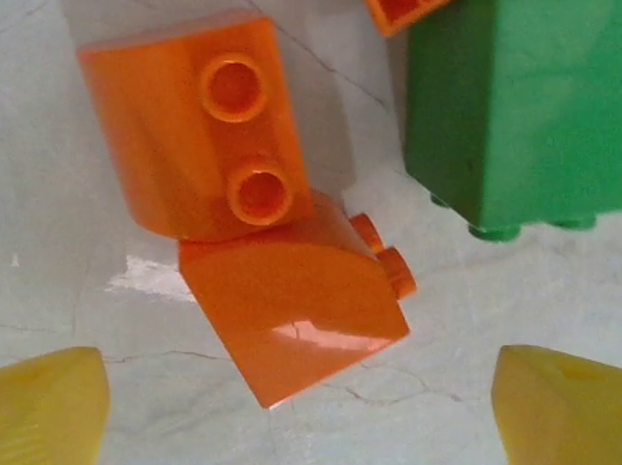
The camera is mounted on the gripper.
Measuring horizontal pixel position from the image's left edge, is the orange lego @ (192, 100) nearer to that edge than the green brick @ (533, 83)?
Yes

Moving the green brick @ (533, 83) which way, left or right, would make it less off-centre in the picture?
Left

